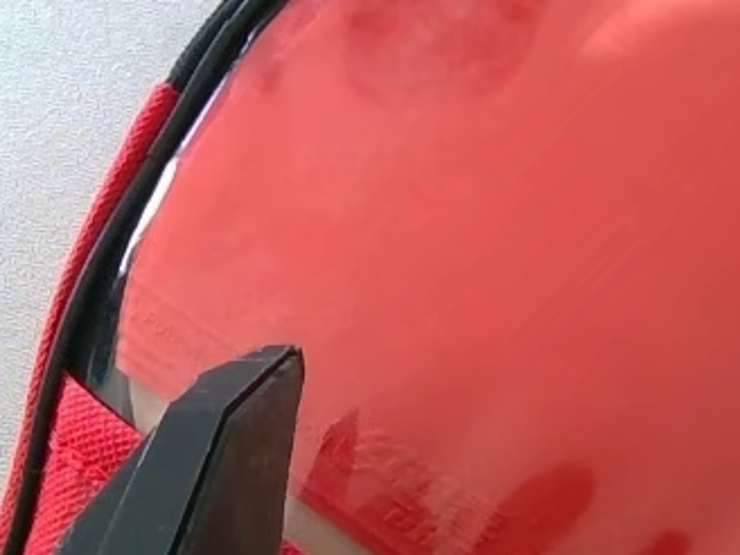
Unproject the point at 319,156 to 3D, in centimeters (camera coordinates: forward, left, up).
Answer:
(16.2, 0.9, 2.1)

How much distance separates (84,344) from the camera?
16.2 cm

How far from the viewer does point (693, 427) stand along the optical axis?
129 millimetres

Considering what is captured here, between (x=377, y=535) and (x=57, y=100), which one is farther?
(x=57, y=100)

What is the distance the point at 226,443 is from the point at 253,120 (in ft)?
0.281

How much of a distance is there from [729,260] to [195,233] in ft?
0.301

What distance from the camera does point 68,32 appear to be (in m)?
0.218

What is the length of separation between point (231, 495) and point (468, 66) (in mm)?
96

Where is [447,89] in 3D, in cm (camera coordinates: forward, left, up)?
(16.1, -1.4, 3.4)

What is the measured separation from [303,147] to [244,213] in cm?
1.6

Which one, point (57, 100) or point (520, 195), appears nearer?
point (520, 195)

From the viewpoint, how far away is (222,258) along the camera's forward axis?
15.9 cm

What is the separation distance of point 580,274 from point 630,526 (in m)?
0.041

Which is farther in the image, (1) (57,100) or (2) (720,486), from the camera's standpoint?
(1) (57,100)

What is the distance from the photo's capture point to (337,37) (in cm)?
17.2

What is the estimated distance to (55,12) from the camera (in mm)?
221

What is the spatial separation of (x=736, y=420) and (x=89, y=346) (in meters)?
0.110

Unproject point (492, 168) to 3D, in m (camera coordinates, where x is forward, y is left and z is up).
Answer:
(0.152, -0.021, 0.019)

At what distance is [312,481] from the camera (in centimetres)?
14.1

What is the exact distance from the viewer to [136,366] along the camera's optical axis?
156 mm

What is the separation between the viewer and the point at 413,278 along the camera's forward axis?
0.148 m
